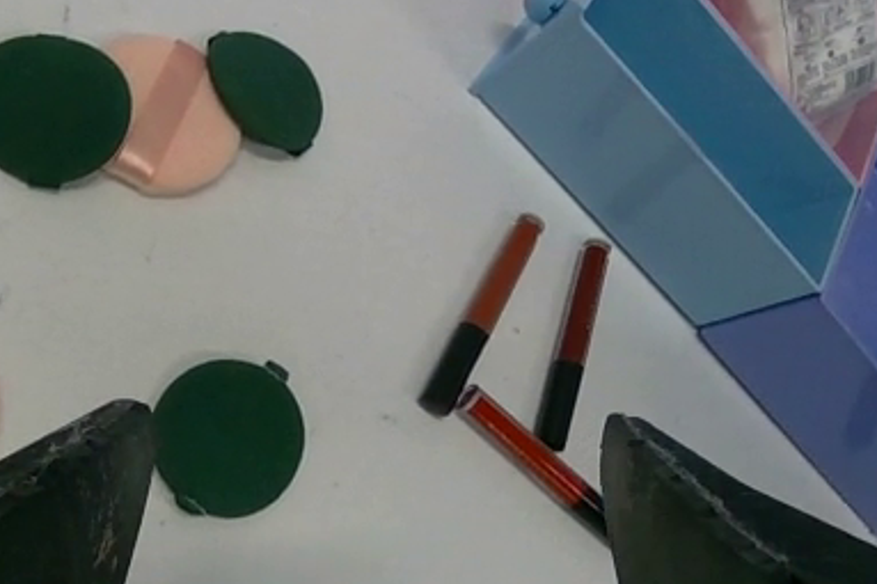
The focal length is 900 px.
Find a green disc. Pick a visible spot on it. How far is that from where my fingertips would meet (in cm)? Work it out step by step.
Where the fingertips would meet: at (371, 429), depth ~ 14.9 cm
Green disc: at (49, 104), depth ~ 29.3 cm
Forward = object depth - fingertip depth = 29.3 - 14.9 = 14.4 cm
Right of the fingertips ~ -11.1 cm
Down from the fingertips ~ -9.0 cm
Straight-line distance = sqrt(forward**2 + right**2 + down**2) = sqrt(14.4**2 + (-11.1)**2 + (-9.0)**2) = 20.3 cm
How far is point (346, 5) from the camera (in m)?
0.38
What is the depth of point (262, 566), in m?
0.30
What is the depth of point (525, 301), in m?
0.40
